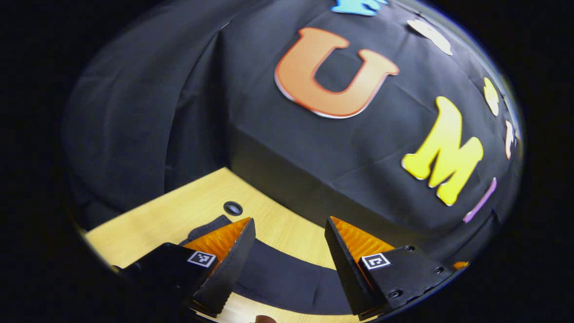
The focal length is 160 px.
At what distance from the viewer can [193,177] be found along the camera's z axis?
0.55 meters

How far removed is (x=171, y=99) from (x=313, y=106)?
0.45 meters

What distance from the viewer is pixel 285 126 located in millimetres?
383

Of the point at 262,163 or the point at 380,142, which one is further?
the point at 262,163

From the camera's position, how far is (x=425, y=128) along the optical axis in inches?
11.29

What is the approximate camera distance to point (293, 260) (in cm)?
29.8

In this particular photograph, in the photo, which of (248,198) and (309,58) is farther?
(248,198)

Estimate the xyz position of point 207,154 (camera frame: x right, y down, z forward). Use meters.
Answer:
(-0.290, -0.026, 0.513)

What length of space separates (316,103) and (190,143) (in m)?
0.45

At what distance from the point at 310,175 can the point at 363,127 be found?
7.51 inches

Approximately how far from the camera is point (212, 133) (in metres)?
0.48

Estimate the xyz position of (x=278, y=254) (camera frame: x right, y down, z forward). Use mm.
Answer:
(-23, 243, 301)

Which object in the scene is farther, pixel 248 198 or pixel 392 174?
pixel 248 198

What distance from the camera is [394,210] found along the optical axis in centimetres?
36.2

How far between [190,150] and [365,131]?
56.7 cm

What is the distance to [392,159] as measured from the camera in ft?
1.07

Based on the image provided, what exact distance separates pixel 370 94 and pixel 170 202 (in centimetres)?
56.0

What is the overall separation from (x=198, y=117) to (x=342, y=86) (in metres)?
0.46

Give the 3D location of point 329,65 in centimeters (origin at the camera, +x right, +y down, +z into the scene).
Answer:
(10.2, -27.3, 30.9)

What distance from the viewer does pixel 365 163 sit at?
1.150 ft

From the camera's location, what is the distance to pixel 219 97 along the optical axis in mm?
419
